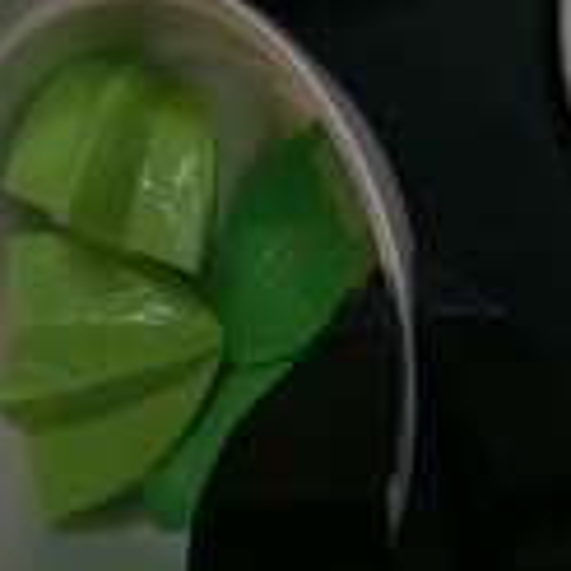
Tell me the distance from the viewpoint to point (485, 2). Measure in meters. Maybe 0.191 m.
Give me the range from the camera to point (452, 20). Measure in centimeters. Looks like 19.3 cm.
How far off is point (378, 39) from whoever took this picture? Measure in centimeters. Its depth is about 19.8 cm.
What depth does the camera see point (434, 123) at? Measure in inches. 7.7 in from the camera.
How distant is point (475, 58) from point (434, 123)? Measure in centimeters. My estimate is 1.8 cm.
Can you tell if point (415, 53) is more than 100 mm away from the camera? yep
